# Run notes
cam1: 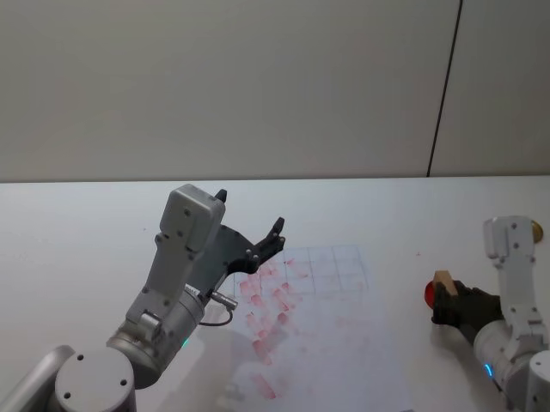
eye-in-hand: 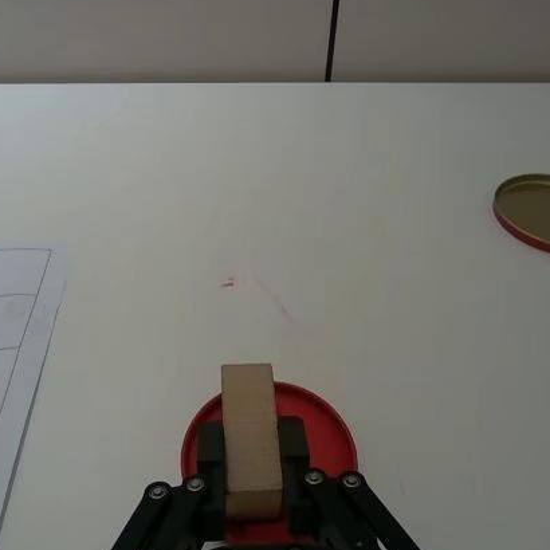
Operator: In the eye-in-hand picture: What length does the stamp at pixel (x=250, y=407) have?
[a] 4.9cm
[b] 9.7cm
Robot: a
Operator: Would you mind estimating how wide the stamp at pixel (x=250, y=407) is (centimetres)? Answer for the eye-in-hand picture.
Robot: 1.7cm
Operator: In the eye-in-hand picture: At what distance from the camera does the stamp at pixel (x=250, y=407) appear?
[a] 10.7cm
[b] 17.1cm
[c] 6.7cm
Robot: b
